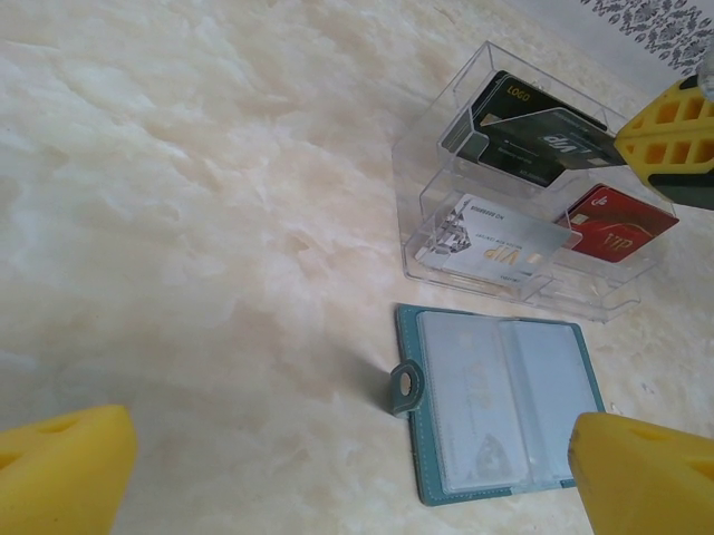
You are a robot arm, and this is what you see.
If you stood in front of the camera looking at it, would the card holder at pixel (502,407) be on your right?
Answer:
no
Tapping the red card at pixel (619,223) on its right edge sends it which way, toward the centre or away from the centre of the image?
Answer:
toward the centre
Seen from the camera, would moving rightward make the gripper's sideways miss of the red card at pixel (619,223) worse?
Answer:
no
